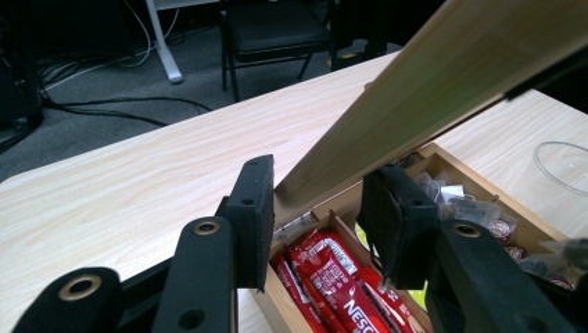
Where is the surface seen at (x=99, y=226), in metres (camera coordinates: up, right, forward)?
(-0.064, -0.208, 0.318)

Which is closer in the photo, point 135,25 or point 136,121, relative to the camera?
point 136,121

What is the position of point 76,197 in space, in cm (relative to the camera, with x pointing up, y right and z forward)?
(-3.6, -24.9, 34.3)

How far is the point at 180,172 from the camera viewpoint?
37.5cm

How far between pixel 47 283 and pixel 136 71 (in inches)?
66.67

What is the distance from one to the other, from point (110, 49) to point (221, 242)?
1.879m

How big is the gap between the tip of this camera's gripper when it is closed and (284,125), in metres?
0.340

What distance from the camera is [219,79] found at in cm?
167.5

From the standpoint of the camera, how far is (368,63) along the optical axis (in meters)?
0.587

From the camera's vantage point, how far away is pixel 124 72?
5.511ft

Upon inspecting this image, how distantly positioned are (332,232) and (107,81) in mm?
1794

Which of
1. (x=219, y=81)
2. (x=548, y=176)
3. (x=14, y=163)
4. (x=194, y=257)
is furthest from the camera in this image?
(x=219, y=81)

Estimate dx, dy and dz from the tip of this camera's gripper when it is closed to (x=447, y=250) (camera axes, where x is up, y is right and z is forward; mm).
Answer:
(-11, 25, -47)

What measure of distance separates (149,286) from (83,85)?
1.914 meters

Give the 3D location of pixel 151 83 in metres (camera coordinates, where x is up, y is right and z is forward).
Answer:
(0.446, -0.766, 1.615)

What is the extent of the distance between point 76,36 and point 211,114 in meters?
1.575

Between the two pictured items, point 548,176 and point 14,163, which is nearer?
point 548,176

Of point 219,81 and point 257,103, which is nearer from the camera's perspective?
point 257,103

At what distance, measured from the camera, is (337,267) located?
21.4 centimetres

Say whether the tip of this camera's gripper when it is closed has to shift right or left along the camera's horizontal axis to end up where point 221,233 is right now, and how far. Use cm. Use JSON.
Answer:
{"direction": "left", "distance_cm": 2.6}

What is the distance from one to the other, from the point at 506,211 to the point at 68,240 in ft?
1.395

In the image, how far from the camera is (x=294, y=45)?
3.745 ft

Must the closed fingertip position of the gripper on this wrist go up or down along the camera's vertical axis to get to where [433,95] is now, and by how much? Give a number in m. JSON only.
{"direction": "up", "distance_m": 0.019}

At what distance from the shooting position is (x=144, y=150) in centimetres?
40.0

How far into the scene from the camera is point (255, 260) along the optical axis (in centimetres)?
7.8

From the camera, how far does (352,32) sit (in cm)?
145.4

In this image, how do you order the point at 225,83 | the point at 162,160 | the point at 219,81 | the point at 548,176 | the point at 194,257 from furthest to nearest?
the point at 219,81, the point at 225,83, the point at 162,160, the point at 548,176, the point at 194,257
